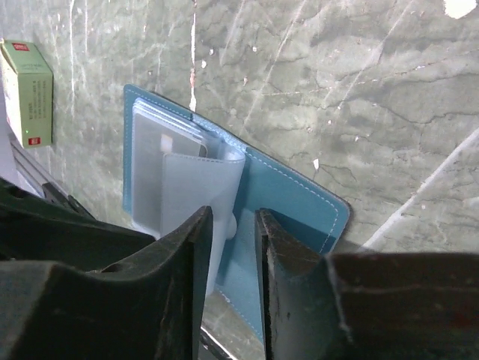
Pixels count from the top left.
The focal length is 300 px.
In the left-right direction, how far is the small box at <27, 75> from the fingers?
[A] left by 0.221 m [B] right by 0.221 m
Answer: [A]
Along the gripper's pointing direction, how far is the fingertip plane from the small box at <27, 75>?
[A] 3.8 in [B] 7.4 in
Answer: [B]
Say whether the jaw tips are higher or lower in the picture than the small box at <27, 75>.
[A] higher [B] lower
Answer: [B]
